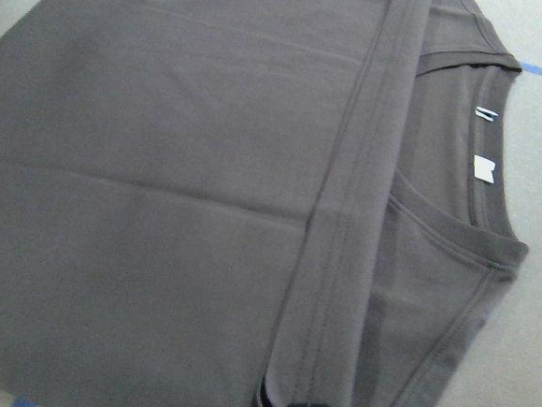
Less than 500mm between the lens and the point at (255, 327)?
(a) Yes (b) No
a
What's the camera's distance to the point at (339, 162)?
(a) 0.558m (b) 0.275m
b
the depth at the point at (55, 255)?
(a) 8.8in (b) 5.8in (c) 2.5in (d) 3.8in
a
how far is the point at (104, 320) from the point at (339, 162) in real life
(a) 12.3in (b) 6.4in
b
